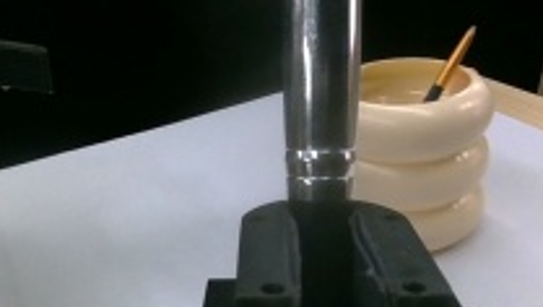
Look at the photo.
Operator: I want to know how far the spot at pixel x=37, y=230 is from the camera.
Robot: approx. 430 mm
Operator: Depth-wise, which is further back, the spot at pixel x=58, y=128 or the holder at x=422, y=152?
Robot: the spot at pixel x=58, y=128
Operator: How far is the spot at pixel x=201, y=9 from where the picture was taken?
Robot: approx. 943 mm
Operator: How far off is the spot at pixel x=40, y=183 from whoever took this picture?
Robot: approx. 506 mm
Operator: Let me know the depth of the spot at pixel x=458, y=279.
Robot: approx. 320 mm
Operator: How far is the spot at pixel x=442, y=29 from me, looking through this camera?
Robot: approx. 1234 mm
